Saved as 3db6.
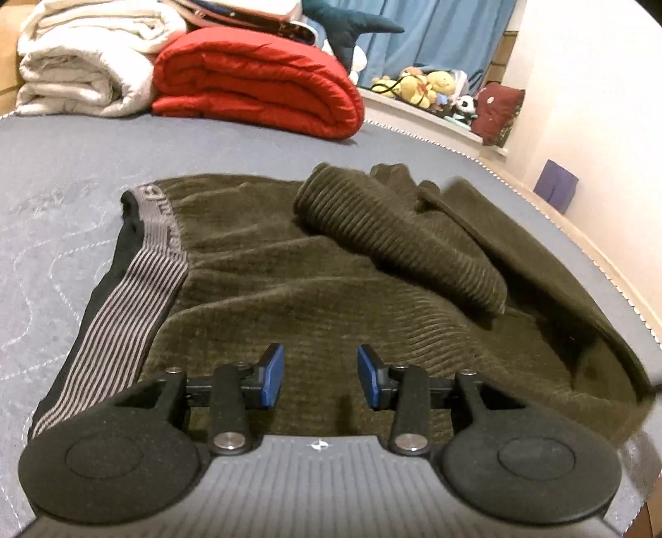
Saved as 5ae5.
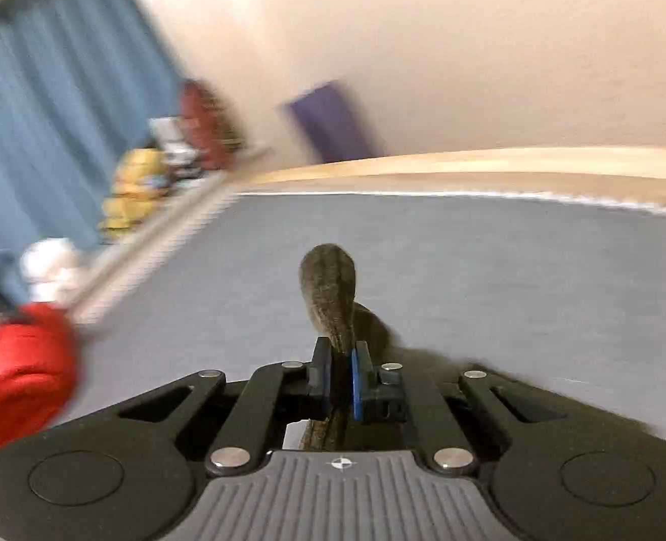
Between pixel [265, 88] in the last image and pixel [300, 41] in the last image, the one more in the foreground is pixel [300, 41] in the last image.
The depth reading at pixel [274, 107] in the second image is 56.6 inches.
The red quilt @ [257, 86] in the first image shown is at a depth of 26.7 inches.
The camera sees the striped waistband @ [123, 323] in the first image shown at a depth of 6.5 inches.
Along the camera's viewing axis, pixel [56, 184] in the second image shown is 62.9 inches out.
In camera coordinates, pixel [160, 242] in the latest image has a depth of 54.0 inches.
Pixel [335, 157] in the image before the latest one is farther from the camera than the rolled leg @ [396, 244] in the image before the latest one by 15.5 inches.
